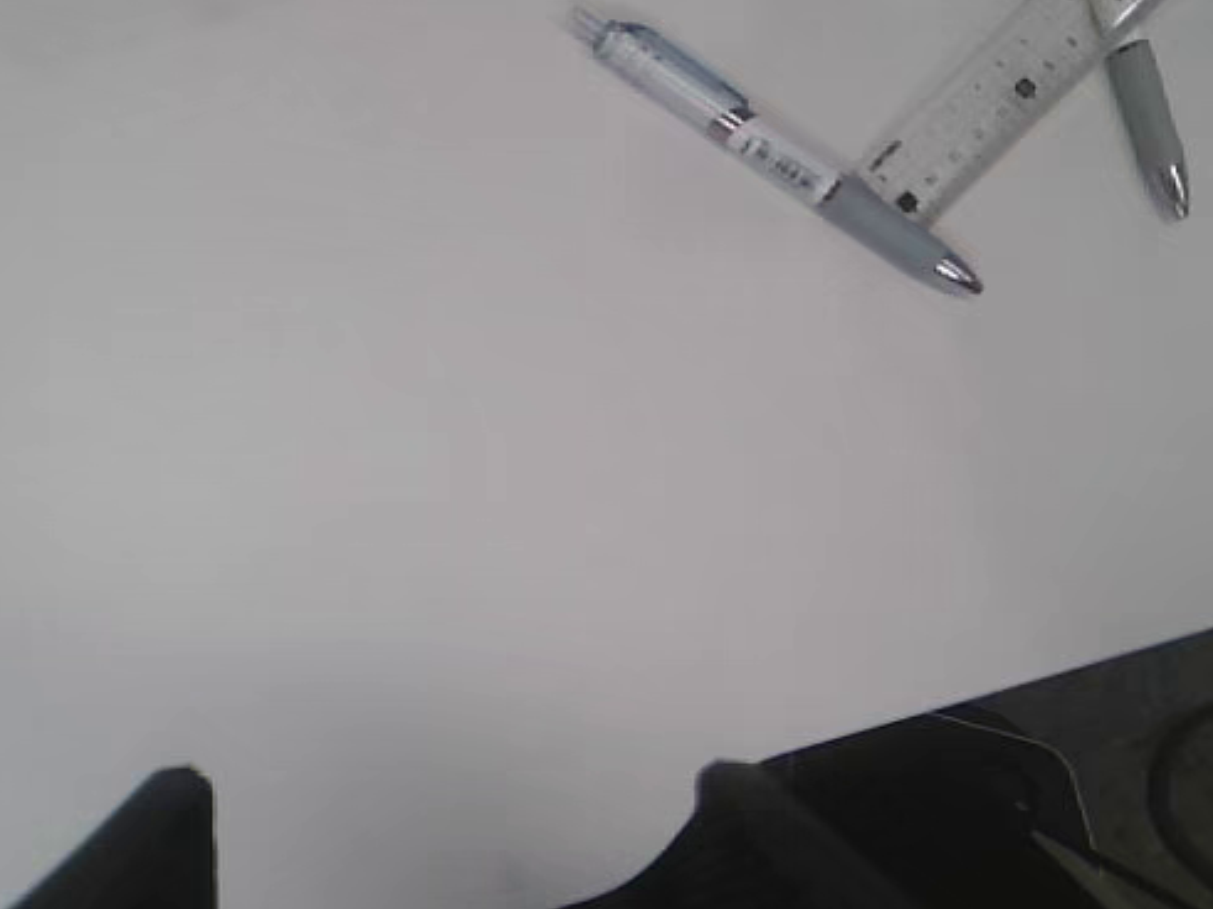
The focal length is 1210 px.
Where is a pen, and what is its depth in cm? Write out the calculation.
Position in the image: (1132, 65)
Endpoints: (1126, 45), (1178, 217)
Size in the image = √((1178 − 1126)² + (217 − 45)²) = 180 px
Actual size ≈ 5.5 cm
Distance = focal length × actual size ÷ size in the image = 1210 × 5.5 ÷ 180 = 37.0 cm
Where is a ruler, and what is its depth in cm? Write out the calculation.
Position in the image: (925, 164)
Endpoints: (986, 43), (1049, 109)
Size in the image = √((1049 − 986)² + (109 − 43)²) = 91 px
Actual size ≈ 2.8 cm
Distance = focal length × actual size ÷ size in the image = 1210 × 2.8 ÷ 91 = 37.2 cm
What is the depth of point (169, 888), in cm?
10.1
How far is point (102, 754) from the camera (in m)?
0.35
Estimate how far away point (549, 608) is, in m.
0.36
